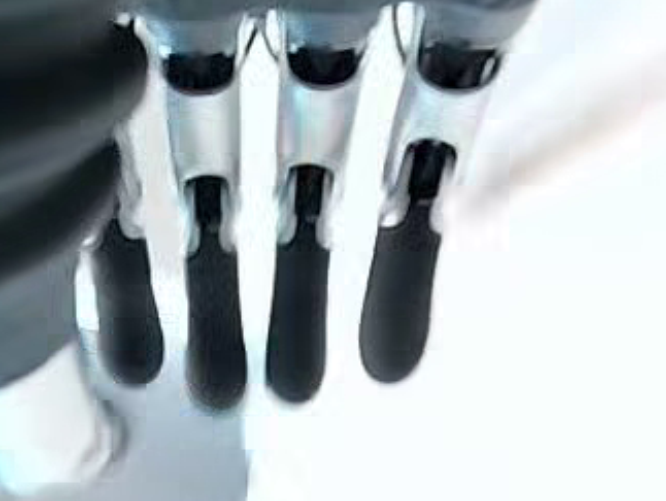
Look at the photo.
In camera coordinates, point (x=23, y=281) has a depth of 6.5 centimetres.
Seen from the camera, point (x=357, y=44) lies at a depth of 12.0 centimetres.
As the crow flies, point (x=664, y=1) to point (x=308, y=328) is 22.1 centimetres.
In this photo, of point (x=85, y=77) and point (x=403, y=186), the more distant one is point (x=403, y=186).
